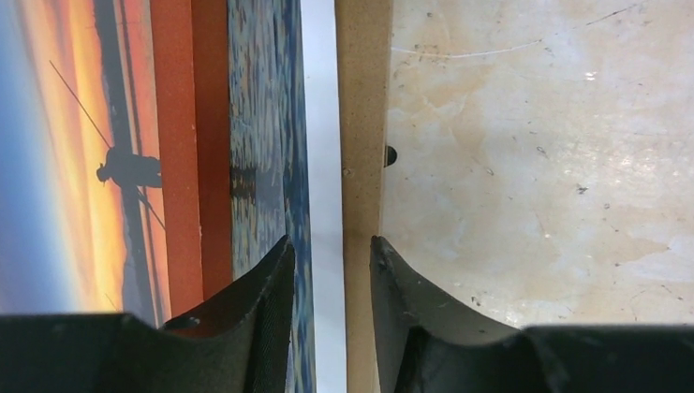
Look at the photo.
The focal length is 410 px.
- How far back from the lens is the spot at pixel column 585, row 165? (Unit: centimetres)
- around 13.1 cm
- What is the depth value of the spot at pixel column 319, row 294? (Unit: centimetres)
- around 17.5 cm
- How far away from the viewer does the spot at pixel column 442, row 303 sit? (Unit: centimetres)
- around 8.7 cm
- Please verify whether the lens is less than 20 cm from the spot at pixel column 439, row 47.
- yes
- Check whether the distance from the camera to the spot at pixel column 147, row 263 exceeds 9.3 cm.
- yes
